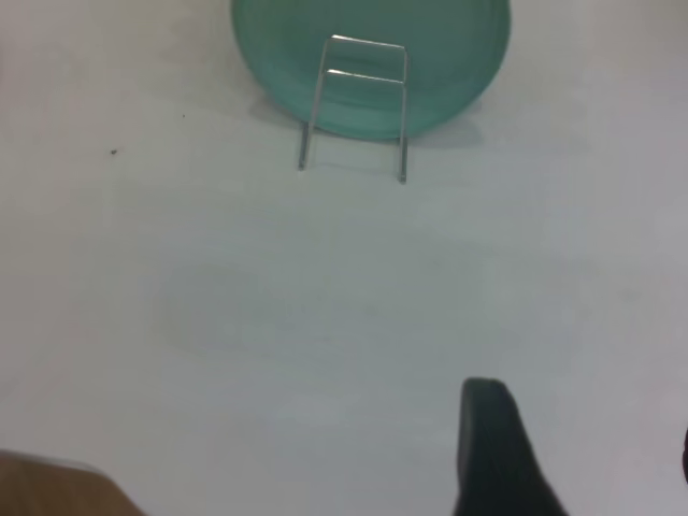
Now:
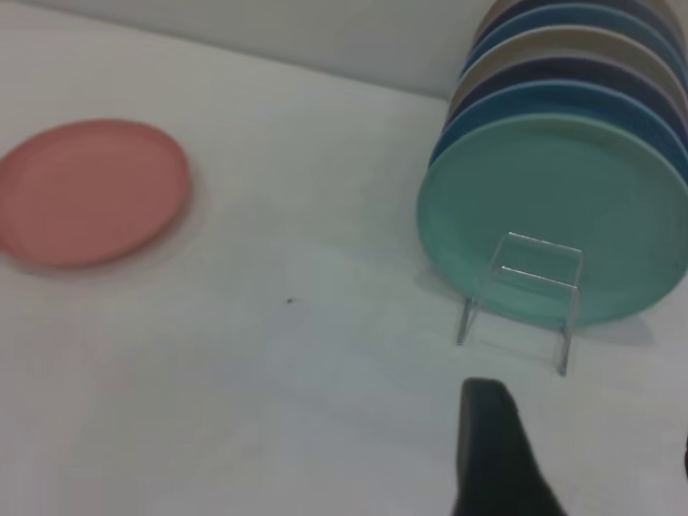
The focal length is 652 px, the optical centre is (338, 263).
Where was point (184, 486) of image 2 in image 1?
[26, 347]
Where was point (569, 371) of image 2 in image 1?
[408, 178]
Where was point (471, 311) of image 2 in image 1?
[310, 136]
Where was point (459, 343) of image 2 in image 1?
[301, 167]
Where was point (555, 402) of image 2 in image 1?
[397, 208]
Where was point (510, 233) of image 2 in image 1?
[333, 37]
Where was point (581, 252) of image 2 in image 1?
[405, 52]
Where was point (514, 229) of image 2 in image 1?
[337, 32]
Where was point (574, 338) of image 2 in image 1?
[411, 147]
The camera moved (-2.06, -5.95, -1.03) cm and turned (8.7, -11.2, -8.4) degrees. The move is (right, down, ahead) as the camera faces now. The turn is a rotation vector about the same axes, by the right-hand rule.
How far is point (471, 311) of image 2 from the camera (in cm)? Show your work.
Match in image 1: (310, 136)
Lens distortion: small
With the camera's turn undone = (310, 136) rotated by (-8.7, 11.2, 8.4) degrees = (449, 242)
Shift in y = 242 - 311 = -69 px
Pixels from centre = 242 - 263 = -21 px
Depth = (focal length * move down - pixels from centre * move ahead) / shift = (652 * (-5.95) - (-21) * (-1.03)) / (-69) = (-3879.4 - 21.63) / (-69) = -3901.03 / (-69) = 56.5 cm
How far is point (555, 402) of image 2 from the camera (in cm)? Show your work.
Match in image 1: (397, 208)
Lens distortion: small
With the camera's turn undone = (397, 208) rotated by (-8.7, 11.2, 8.4) degrees = (530, 326)
Shift in y = 326 - 402 = -76 px
Pixels from centre = 326 - 263 = 63 px
Depth = (focal length * move down - pixels from centre * move ahead) / shift = (652 * (-5.95) - 63 * (-1.03)) / (-76) = (-3879.4 - (-64.89)) / (-76) = -3814.51 / (-76) = 50.2 cm
